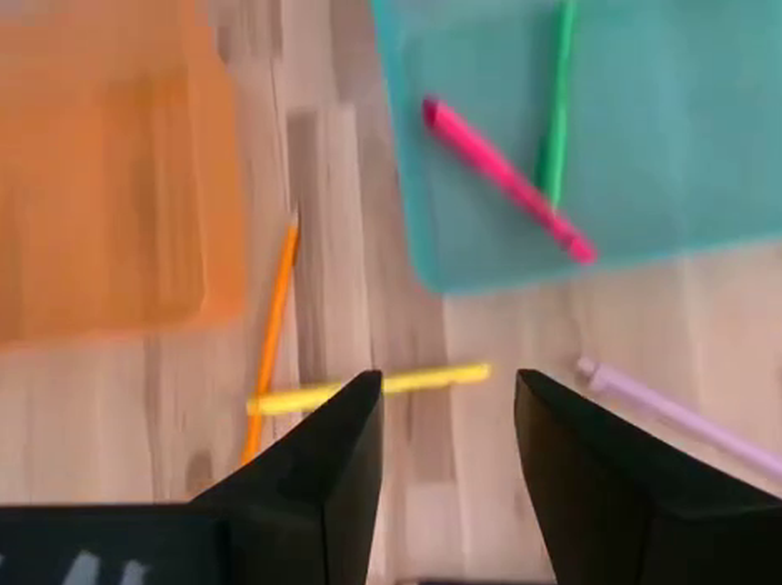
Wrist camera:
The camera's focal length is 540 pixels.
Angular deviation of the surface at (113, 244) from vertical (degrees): 90
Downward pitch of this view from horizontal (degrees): 79
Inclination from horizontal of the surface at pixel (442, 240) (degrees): 1
